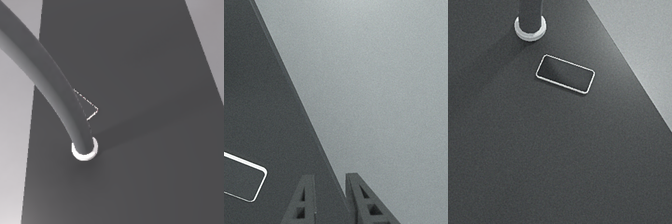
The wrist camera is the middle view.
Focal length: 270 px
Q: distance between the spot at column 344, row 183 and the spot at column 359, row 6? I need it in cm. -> About 83.9 cm.
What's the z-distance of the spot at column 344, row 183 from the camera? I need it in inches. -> About 54.8 in.
